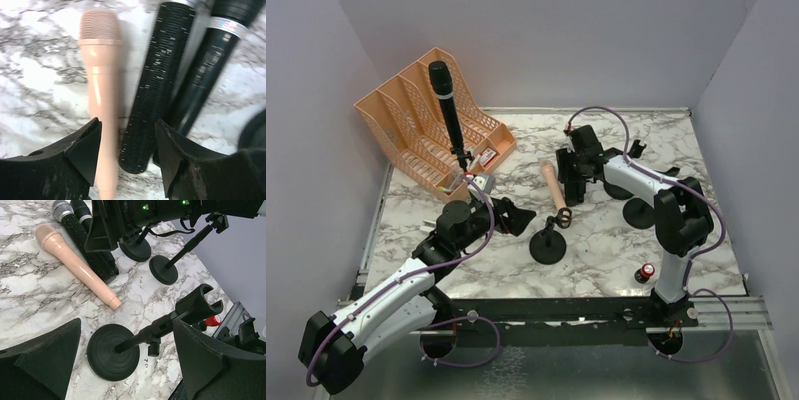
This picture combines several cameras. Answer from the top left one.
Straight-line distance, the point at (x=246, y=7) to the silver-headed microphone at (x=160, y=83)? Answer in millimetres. Roughly 98 mm
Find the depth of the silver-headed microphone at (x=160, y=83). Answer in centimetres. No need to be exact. Roughly 16 cm
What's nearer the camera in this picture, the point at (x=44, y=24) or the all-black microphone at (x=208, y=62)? The all-black microphone at (x=208, y=62)
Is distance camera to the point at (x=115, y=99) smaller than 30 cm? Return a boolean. True
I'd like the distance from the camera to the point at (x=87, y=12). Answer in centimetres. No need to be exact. Roughly 16 cm
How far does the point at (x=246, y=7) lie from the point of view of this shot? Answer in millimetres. Roughly 138 mm
